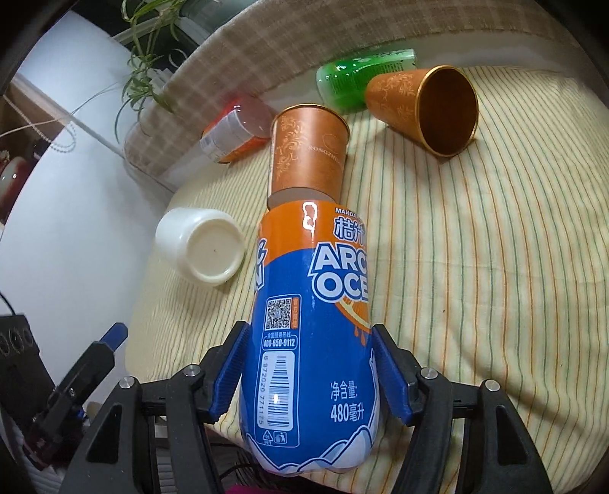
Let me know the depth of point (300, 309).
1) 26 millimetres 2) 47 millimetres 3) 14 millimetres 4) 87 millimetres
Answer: 4)
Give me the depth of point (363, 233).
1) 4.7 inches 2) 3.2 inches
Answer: 1)
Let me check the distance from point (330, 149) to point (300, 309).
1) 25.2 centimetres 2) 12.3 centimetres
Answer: 2)
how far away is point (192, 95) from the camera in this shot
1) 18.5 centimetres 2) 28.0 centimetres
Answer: 2)
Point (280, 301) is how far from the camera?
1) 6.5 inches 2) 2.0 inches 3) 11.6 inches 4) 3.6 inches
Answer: 4)
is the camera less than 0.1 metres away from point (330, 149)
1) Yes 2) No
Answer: 2)
